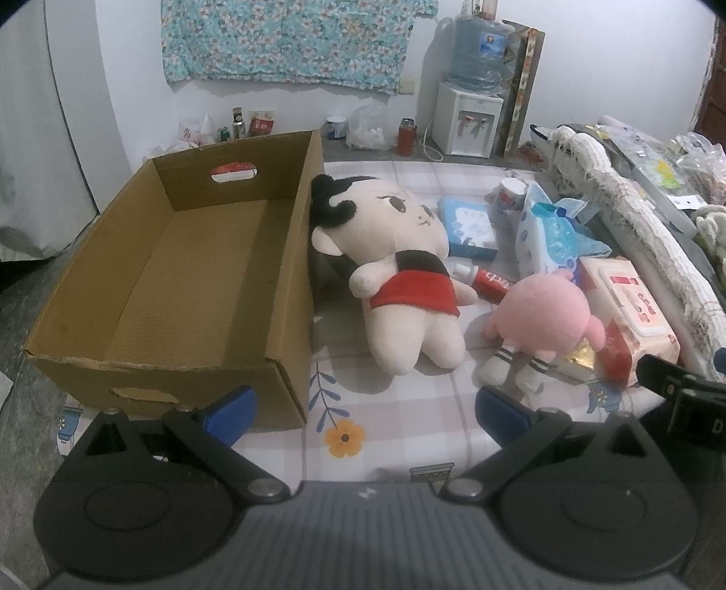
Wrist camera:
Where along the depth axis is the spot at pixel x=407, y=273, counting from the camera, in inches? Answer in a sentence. The spot at pixel x=407, y=273 is at a depth of 10.9 inches.
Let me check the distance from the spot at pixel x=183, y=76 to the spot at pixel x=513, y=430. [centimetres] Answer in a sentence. Measured in 3D, the distance from the spot at pixel x=183, y=76 to the spot at pixel x=513, y=430 is 193.6 centimetres.
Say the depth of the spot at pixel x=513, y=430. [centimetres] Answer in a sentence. The spot at pixel x=513, y=430 is at a depth of 9.9 centimetres.
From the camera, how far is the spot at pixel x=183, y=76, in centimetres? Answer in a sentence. The distance between the lens and the spot at pixel x=183, y=76 is 123.6 centimetres.
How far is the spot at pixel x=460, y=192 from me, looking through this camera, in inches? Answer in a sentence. Along the camera's viewing axis, the spot at pixel x=460, y=192 is 19.9 inches out.
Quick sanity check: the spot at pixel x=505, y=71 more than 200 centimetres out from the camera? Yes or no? no
